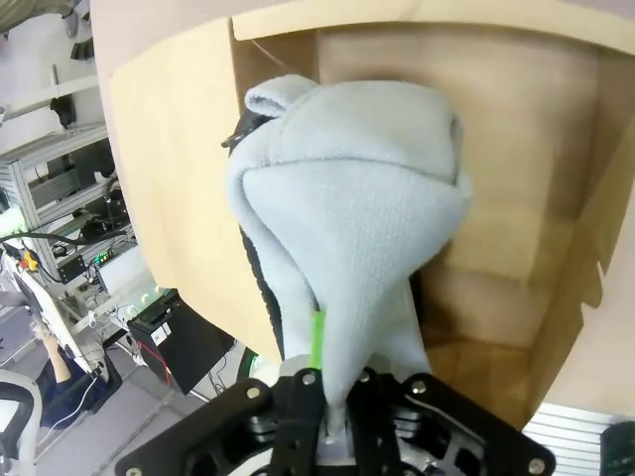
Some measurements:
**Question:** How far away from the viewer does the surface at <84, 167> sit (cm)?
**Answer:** around 170.1 centimeters

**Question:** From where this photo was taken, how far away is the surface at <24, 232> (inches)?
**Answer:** around 48.0 inches

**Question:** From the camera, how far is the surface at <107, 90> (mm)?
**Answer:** around 332 millimeters

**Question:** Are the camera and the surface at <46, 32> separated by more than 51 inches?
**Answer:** yep

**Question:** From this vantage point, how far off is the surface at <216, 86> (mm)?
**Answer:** around 172 millimeters

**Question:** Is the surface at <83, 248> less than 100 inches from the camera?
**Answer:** yep

